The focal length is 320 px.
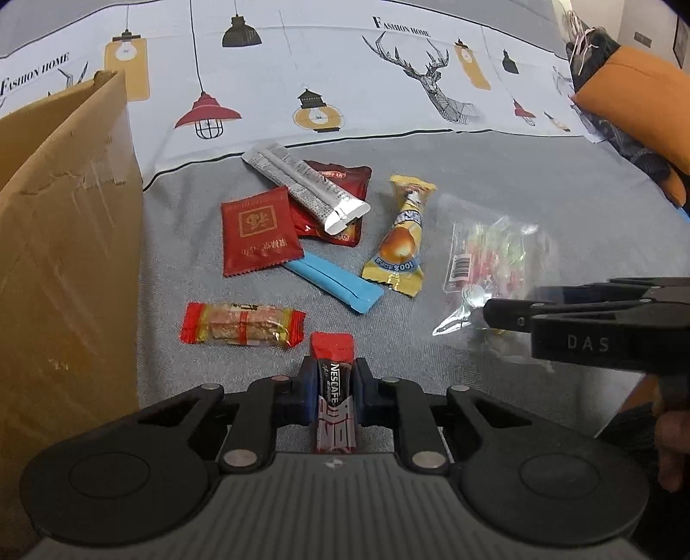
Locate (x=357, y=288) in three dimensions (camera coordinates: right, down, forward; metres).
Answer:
(0.014, -0.001, 0.202)

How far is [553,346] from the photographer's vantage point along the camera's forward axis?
0.392 feet

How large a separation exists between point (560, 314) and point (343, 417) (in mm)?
110

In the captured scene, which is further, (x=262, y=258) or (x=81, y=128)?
(x=262, y=258)

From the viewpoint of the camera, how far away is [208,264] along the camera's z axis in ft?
0.693

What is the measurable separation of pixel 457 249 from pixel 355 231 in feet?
0.269

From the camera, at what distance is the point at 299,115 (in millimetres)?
349

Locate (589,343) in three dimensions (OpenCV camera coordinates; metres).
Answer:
(0.104, 0.022, 0.100)

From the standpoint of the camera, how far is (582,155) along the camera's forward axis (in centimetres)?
47.6

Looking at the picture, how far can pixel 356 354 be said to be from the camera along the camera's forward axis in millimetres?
176

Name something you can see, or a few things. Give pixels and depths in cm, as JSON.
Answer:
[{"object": "yellow wrapped sweet", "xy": [401, 241], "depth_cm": 21.0}, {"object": "red sachet", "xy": [258, 236], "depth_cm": 22.3}, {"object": "silver stick", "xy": [308, 185], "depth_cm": 25.5}, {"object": "red-ended candy bar", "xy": [242, 330], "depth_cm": 17.2}, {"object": "blue stick", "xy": [339, 284], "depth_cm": 20.2}, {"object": "red Nescafe stick", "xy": [334, 388], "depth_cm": 13.9}]

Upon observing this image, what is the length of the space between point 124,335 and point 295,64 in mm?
399

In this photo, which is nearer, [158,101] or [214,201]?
[214,201]

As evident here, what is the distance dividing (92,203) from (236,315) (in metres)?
0.104

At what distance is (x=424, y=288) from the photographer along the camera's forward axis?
21.2 cm

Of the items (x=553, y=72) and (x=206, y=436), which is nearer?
(x=206, y=436)

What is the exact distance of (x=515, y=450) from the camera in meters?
0.057

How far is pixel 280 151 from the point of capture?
0.292m
